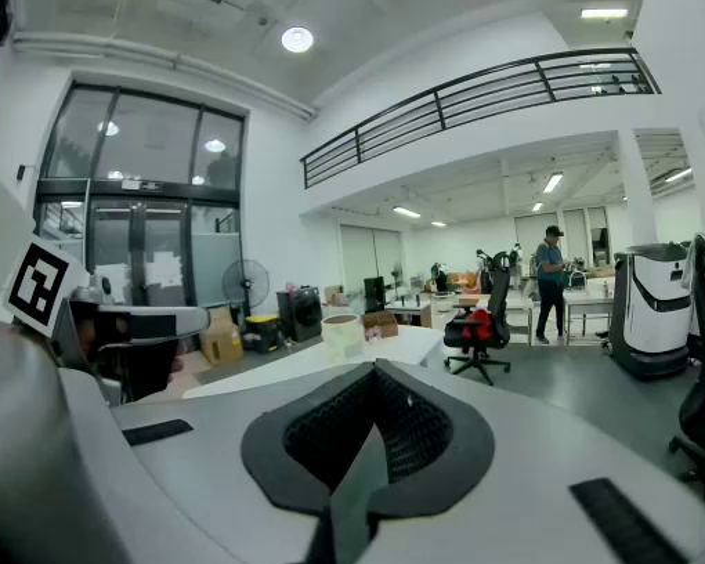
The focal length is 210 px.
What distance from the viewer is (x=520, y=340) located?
217.1cm

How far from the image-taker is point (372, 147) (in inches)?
121.46

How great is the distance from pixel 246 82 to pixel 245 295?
160.35 inches

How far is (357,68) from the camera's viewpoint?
2861mm

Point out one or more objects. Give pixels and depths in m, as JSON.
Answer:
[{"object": "tub", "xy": [340, 336], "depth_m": 0.913}]

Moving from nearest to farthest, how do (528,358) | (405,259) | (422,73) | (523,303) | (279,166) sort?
(528,358) < (523,303) < (422,73) < (279,166) < (405,259)

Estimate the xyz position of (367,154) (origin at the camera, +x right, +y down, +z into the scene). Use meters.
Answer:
(0.218, -2.223, 3.239)

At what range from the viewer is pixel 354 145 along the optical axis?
3.350 m

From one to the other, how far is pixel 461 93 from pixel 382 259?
17.031ft

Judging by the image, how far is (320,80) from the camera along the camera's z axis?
10.413 ft

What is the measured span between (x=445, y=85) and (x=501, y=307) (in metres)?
3.121

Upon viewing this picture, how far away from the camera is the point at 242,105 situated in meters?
3.179

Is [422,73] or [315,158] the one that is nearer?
[422,73]

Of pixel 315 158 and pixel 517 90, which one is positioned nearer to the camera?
pixel 517 90

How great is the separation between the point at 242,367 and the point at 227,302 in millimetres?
1457

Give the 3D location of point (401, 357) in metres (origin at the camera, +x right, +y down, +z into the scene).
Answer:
(0.214, 0.341, 0.902)

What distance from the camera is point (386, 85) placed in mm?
2782

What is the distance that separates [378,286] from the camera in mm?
5751
